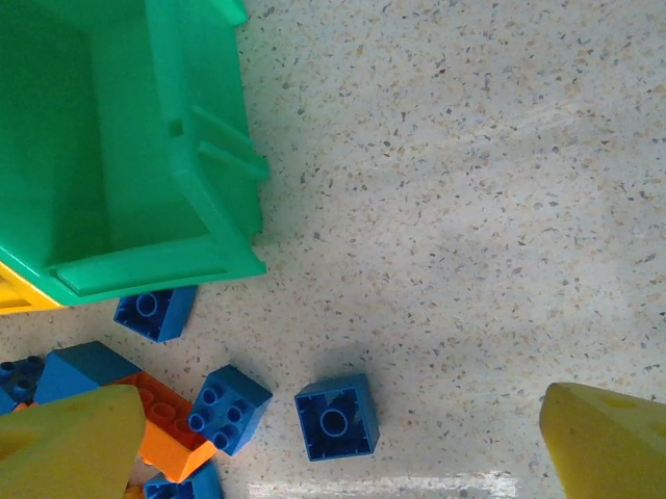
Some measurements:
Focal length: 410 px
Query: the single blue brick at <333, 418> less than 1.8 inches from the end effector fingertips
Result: No.
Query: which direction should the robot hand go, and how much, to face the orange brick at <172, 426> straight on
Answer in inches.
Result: 3.4 inches to the left, 4.0 inches down.
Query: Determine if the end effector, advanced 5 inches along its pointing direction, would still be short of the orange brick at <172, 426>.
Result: No.
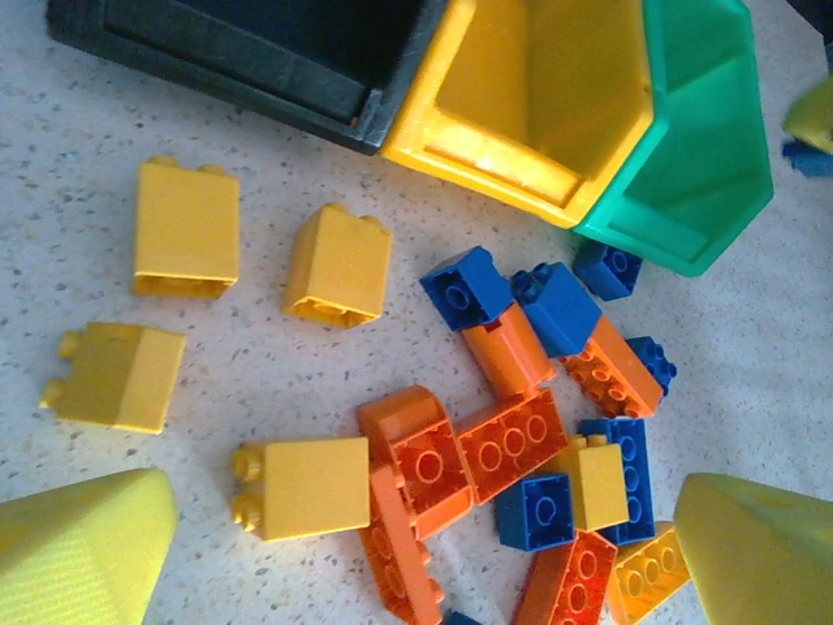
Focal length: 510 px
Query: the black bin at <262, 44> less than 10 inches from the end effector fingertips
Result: Yes.
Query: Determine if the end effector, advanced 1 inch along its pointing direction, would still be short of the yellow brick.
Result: Yes.
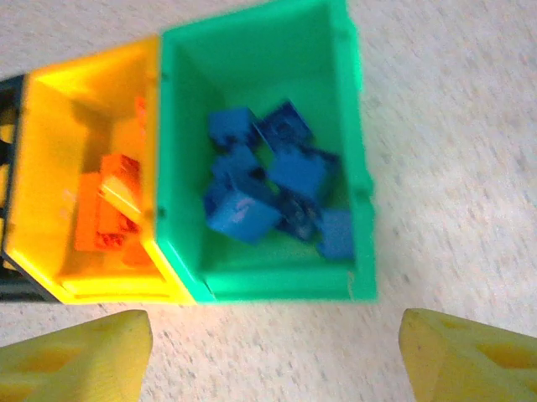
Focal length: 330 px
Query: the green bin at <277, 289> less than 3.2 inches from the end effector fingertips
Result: No.
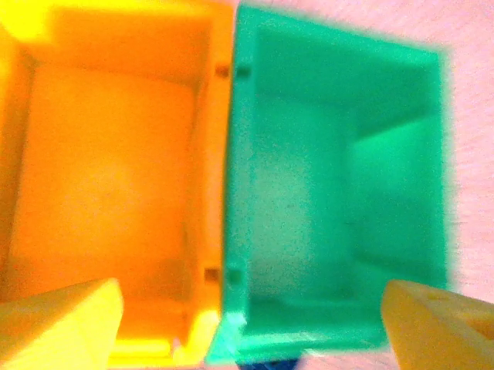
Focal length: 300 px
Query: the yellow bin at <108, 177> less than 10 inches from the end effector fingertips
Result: Yes.
